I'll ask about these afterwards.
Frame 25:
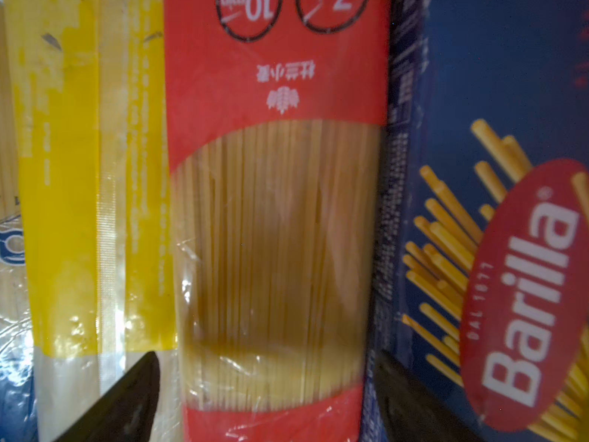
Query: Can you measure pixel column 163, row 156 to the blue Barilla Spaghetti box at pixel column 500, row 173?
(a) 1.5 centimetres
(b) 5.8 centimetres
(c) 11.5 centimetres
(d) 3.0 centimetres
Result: (c)
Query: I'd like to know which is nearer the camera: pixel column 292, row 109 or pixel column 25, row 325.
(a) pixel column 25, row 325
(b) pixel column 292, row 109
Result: (b)
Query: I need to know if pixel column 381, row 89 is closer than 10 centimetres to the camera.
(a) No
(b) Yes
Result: (b)
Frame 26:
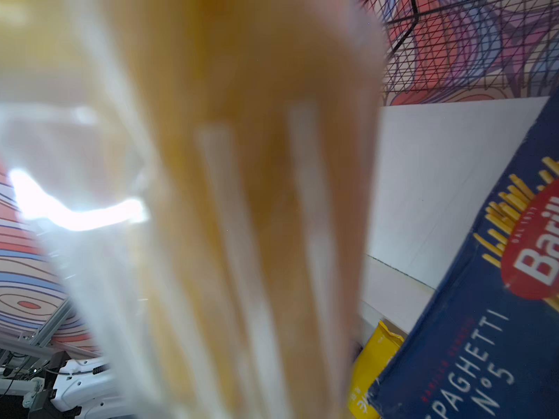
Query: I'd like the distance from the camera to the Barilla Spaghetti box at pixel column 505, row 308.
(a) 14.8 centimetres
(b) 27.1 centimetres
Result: (a)
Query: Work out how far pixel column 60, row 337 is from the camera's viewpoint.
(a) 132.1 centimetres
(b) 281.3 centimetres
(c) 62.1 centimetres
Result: (c)
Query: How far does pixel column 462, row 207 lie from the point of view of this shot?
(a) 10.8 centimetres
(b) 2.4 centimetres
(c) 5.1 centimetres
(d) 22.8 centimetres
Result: (d)
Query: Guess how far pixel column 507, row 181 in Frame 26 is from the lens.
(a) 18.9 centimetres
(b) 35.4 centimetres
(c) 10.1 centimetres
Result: (a)
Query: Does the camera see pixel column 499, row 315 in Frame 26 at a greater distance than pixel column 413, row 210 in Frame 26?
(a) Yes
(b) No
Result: (b)
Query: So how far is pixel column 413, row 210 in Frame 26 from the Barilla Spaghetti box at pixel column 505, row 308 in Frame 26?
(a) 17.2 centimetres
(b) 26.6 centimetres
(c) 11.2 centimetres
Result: (c)
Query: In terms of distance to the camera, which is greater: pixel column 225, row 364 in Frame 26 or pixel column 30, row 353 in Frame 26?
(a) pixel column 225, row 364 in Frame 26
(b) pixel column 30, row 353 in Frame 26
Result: (b)
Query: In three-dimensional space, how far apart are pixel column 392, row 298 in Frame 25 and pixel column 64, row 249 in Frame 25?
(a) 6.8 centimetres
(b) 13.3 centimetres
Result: (b)
